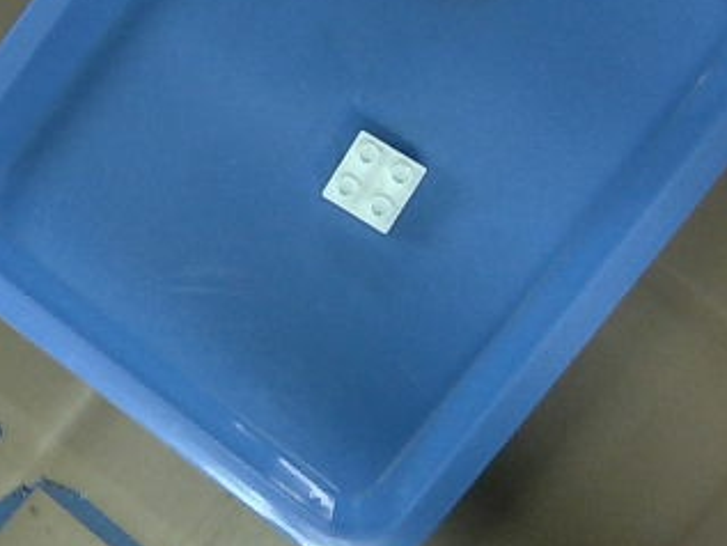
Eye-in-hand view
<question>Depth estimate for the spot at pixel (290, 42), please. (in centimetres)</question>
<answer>approximately 45.9 centimetres</answer>
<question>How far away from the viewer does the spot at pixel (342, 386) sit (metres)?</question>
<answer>approximately 0.465 metres</answer>
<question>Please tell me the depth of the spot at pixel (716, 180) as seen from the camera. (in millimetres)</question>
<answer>approximately 469 millimetres</answer>
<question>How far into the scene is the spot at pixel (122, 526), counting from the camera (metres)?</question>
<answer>approximately 0.466 metres</answer>
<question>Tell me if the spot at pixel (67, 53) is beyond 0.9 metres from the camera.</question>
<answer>no</answer>
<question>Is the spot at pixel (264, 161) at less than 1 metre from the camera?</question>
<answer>yes</answer>
